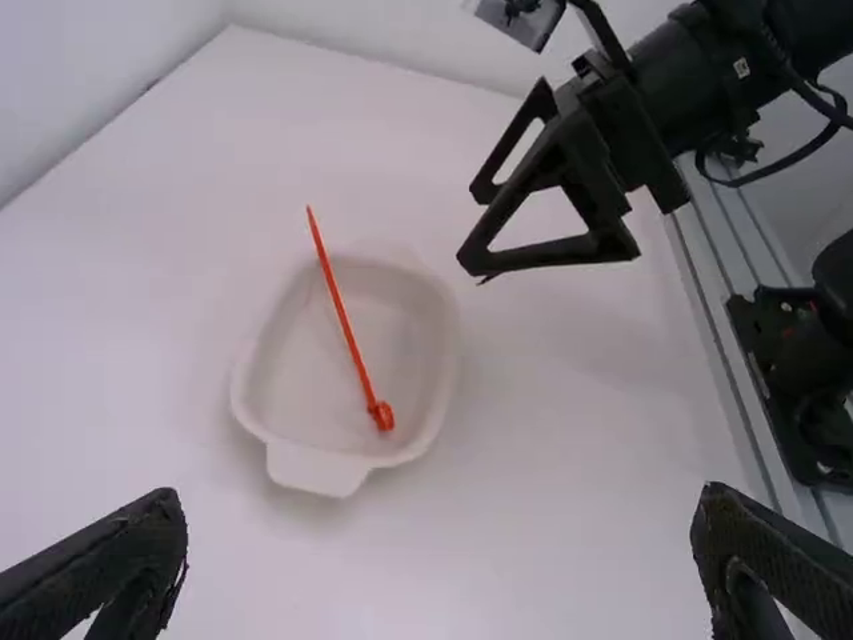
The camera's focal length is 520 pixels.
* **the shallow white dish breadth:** 15cm
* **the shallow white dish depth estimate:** 38cm
